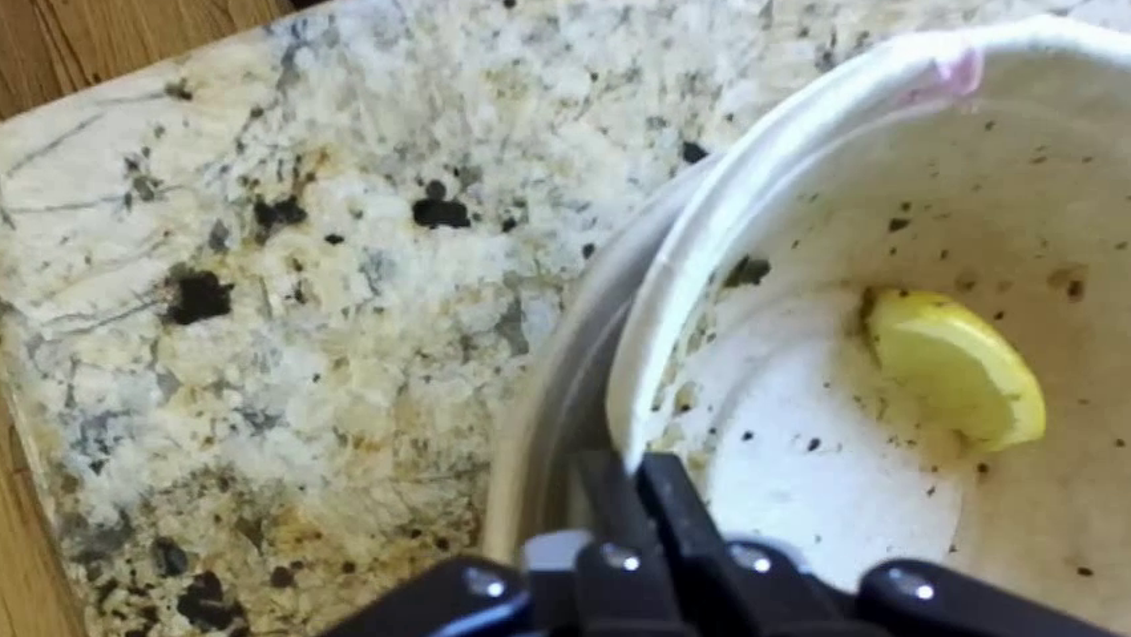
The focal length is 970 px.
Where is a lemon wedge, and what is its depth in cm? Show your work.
Pixel: (973, 358)
Edge pixels: (872, 289), (1033, 440)
Span in pixels = √((1033 - 872)² + (440 - 289)²) = 221 px
True span ≈ 5.2 cm
Distance from the camera = focal length × true span / span in pixels = 970 × 5.2 / 221 = 22.8 cm
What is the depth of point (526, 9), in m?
0.286
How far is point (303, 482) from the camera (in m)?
0.304
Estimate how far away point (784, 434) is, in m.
0.246
